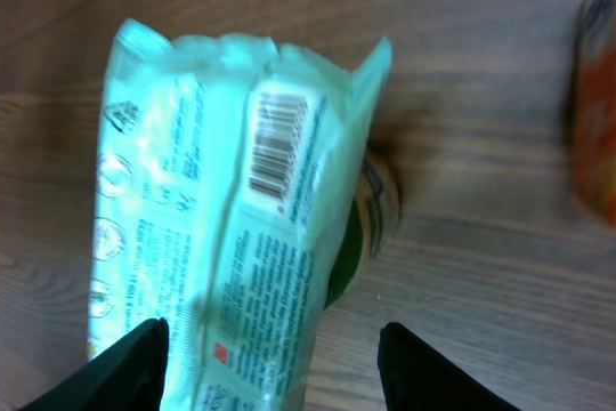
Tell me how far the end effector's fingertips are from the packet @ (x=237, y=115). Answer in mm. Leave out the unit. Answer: 57
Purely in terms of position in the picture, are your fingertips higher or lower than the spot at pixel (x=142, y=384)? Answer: higher
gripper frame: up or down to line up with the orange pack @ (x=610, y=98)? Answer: up
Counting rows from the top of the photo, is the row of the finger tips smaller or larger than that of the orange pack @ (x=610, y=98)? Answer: larger
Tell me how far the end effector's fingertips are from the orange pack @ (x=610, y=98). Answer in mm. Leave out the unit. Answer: 113
